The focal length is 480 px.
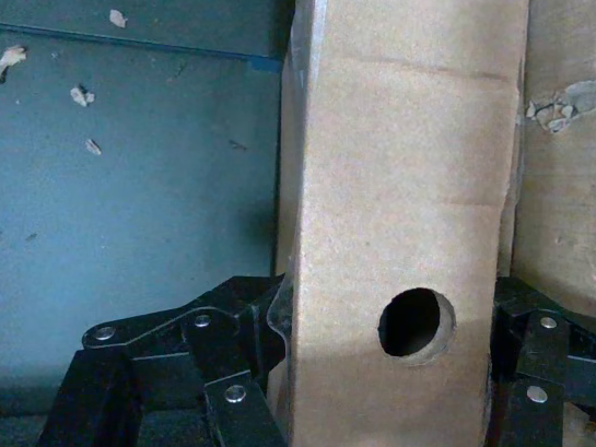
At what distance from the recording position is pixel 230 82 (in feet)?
0.80

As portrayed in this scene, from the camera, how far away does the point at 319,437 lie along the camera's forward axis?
11.3 cm

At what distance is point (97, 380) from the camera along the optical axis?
9.5 centimetres

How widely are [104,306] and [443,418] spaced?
19.2 cm

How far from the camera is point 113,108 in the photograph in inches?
9.38

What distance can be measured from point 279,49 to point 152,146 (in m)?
0.08

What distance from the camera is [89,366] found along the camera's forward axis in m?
0.10

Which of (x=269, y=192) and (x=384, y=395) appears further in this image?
(x=269, y=192)

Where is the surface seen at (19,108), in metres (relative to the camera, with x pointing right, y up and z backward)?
(-0.126, 0.052, -0.233)

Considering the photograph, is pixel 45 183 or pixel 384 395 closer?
pixel 384 395

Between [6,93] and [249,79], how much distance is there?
10.9cm

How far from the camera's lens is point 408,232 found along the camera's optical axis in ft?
0.37

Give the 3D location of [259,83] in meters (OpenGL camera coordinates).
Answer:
(-0.019, 0.070, -0.246)

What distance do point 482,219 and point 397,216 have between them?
2.2 cm

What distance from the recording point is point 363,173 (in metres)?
0.11

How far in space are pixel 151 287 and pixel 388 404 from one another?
171 mm

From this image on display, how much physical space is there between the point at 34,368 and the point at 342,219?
21.3 cm

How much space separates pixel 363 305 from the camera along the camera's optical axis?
0.368 feet

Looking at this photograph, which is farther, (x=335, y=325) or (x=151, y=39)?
(x=151, y=39)

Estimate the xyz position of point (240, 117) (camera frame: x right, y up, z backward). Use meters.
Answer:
(-0.028, 0.053, -0.247)

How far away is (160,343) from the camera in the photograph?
110mm
